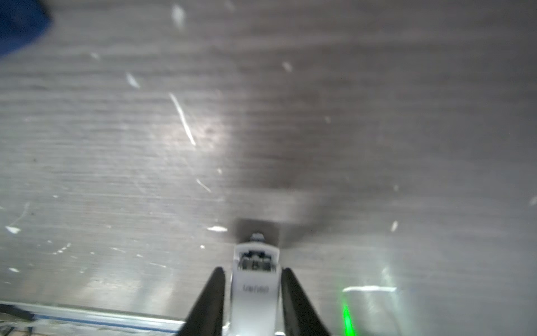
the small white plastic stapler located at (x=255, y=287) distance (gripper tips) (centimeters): 1.2
